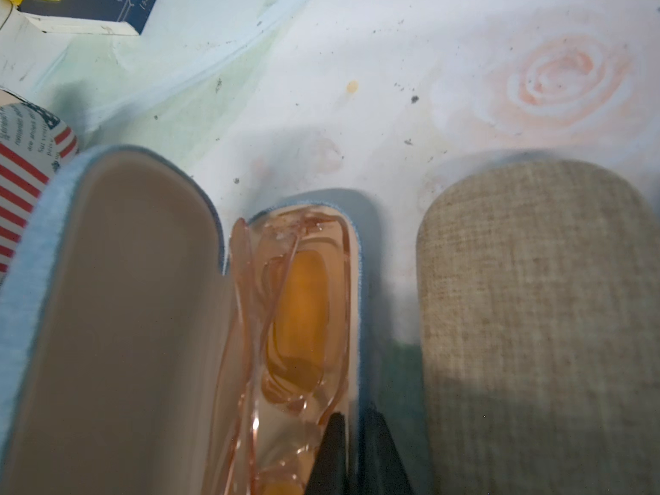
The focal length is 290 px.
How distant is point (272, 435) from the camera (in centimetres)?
10.7

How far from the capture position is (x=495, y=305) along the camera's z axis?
6.9 centimetres

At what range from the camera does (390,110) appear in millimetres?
135

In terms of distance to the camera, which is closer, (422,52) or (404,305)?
(404,305)

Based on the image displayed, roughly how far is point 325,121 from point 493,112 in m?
0.076

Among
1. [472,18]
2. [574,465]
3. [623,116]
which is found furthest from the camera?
[472,18]

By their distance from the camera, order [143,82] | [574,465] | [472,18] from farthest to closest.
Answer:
[143,82]
[472,18]
[574,465]

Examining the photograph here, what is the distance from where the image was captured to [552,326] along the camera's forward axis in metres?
0.063

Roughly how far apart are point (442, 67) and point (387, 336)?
11.5cm

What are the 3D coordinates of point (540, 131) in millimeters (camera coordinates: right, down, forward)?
(83, -42, 108)

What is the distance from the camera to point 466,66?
0.413 feet

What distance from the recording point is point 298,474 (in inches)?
3.94

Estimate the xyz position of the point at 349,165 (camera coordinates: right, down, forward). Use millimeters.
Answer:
(10, -36, 136)

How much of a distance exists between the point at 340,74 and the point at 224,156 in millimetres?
74

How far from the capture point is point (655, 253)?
0.199ft

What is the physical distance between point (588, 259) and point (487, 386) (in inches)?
1.47

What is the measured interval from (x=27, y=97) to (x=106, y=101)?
0.098m

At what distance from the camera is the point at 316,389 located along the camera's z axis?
0.105 metres

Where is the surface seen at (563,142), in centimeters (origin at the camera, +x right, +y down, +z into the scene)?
(8.9, -3.7, 10.4)

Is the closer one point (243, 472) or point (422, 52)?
point (243, 472)

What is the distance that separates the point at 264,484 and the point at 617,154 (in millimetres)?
169

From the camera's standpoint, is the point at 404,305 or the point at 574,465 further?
the point at 404,305

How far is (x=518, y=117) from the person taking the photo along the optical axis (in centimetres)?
11.3
